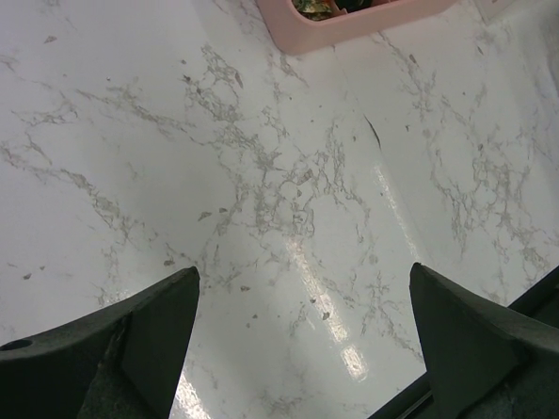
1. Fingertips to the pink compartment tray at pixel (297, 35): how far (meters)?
About 0.334 m from the pink compartment tray at pixel (297, 35).
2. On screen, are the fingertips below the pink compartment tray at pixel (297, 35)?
Yes.
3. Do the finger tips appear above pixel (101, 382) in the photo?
Yes.
